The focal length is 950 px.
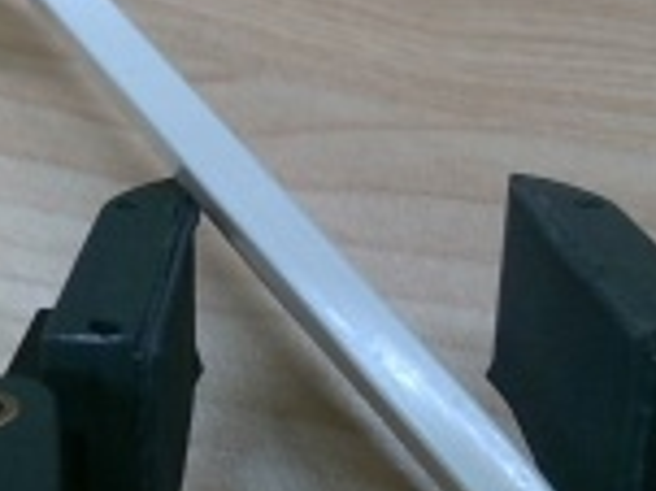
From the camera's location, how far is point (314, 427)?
0.123 m

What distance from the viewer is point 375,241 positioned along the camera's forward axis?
13.5 cm

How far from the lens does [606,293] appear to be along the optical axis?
0.079m

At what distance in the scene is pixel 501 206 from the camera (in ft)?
0.450

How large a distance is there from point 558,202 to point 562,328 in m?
0.014

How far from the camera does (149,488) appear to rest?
0.074 metres

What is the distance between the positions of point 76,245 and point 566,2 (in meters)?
0.087

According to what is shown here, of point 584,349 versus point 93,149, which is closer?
point 584,349

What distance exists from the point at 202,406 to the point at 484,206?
0.049 meters

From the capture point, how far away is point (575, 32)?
0.150m

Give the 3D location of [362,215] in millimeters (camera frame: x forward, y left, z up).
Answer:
(137, -5, 5)

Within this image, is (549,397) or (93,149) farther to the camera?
(93,149)

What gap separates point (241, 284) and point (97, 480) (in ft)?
0.175

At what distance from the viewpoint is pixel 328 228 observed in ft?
0.446

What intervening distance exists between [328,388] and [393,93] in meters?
0.048

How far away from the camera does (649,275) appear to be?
0.081 metres

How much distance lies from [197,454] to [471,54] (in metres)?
0.074

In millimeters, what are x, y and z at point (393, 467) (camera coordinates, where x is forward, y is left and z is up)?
(121, -8, -28)

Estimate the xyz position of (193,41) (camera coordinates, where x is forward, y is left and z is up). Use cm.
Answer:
(15.1, 2.2, 3.3)

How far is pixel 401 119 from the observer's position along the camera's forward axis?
14.4cm
